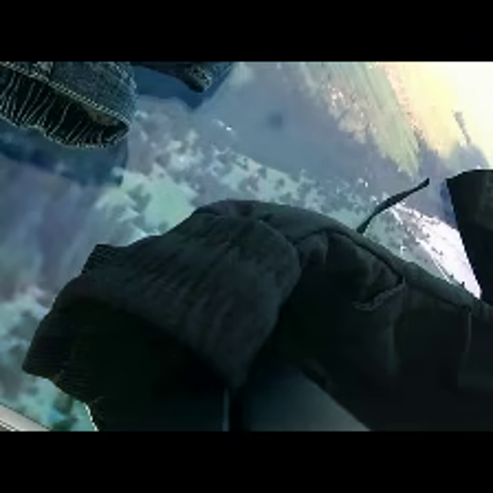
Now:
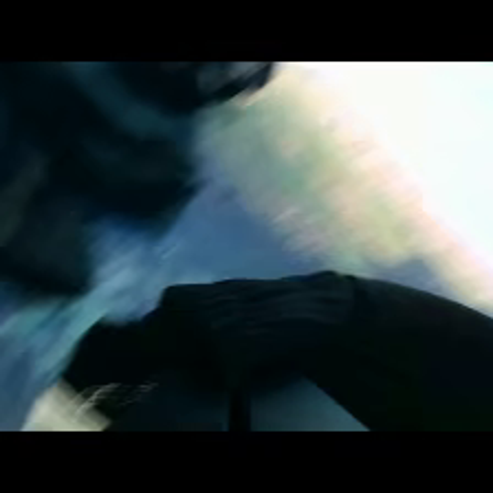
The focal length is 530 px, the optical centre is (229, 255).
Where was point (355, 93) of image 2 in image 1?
out of view
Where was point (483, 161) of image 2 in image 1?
out of view
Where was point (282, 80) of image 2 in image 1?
out of view
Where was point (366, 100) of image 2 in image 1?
out of view
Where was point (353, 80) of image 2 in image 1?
out of view
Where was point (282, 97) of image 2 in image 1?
out of view
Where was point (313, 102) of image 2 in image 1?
out of view
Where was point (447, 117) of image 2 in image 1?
out of view
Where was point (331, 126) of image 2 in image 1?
out of view
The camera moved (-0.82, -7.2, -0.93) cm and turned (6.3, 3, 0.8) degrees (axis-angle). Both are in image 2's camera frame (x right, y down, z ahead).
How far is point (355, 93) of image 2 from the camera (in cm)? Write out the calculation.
Match in image 1: out of view, so can't triangulate
Depth ≈ 62.7 cm
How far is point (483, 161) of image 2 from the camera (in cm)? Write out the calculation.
Match in image 1: out of view, so can't triangulate
Depth ≈ 63.8 cm
